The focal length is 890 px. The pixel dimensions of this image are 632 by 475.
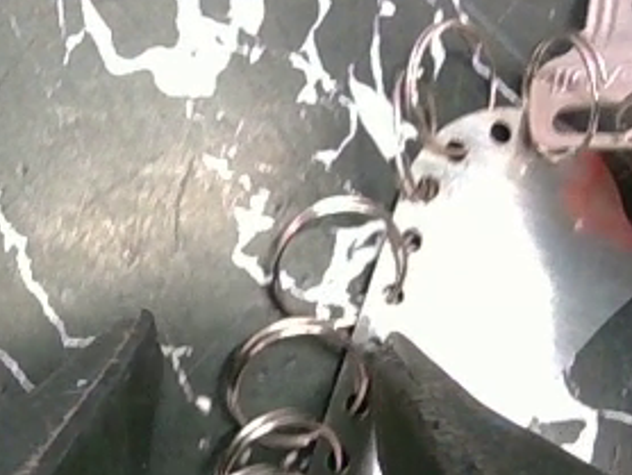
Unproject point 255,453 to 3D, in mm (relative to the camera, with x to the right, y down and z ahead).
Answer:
(-10, 37, 152)

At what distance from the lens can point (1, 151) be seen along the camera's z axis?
148 millimetres

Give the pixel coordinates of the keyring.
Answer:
[526,255]

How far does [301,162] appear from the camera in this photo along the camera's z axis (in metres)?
0.16

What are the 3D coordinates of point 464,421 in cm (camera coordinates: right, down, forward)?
(1.7, 2.1, 10.2)

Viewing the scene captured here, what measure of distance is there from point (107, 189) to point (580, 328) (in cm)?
8.9

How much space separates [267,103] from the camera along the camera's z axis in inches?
6.24

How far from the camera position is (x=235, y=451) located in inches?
5.95

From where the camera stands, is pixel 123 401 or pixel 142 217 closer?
pixel 123 401

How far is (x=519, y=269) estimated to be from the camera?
16.3 cm

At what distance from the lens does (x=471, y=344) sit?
0.526 ft

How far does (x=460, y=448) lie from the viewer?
94mm

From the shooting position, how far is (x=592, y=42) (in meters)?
0.17

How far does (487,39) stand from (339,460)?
82mm

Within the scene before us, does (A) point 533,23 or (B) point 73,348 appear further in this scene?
(A) point 533,23

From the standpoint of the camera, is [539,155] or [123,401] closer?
[123,401]

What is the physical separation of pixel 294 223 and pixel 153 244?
0.03 metres

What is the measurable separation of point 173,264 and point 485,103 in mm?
65
